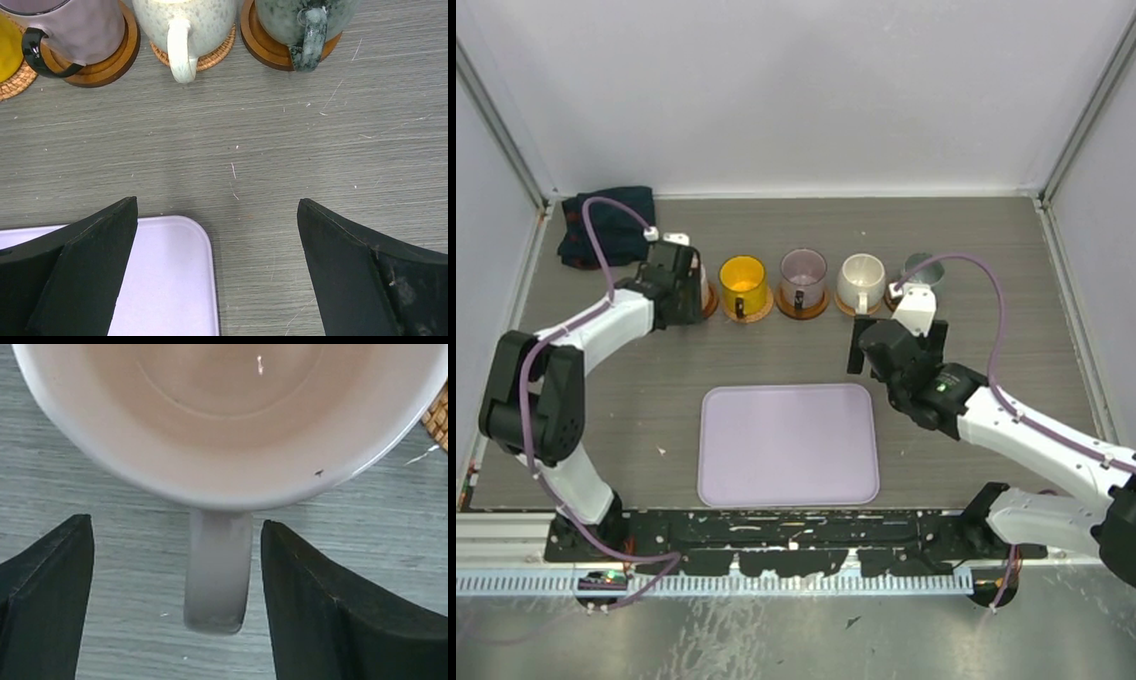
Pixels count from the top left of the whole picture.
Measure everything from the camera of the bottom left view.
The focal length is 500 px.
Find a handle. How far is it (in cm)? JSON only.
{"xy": [221, 571], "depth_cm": 11.4}
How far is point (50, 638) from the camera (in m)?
0.103
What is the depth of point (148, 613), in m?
0.211
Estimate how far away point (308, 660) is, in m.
0.094
